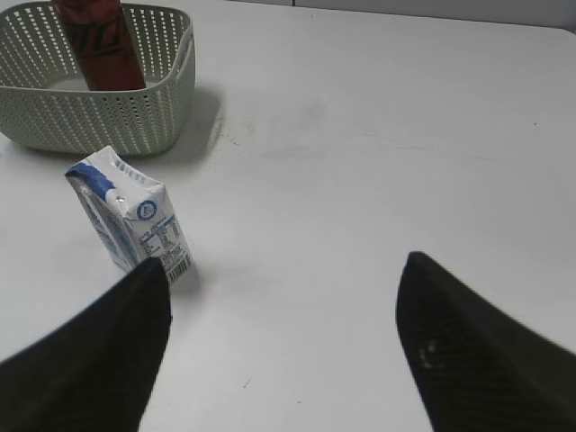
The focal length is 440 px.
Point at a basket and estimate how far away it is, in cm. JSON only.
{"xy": [109, 121], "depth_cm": 38.7}
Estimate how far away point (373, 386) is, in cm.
30.0
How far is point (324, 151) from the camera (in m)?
0.450
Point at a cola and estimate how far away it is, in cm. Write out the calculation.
Pixel: (103, 49)
Endpoints: (73, 52), (130, 34)
Size in the image = sqrt((130 - 73)^2 + (52 - 34)^2) = 60 px
Actual size: about 5.2 cm
Depth = focal length * actual size / size in the image = 440 * 5.2 / 60 = 38.1 cm
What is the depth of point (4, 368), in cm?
7.1
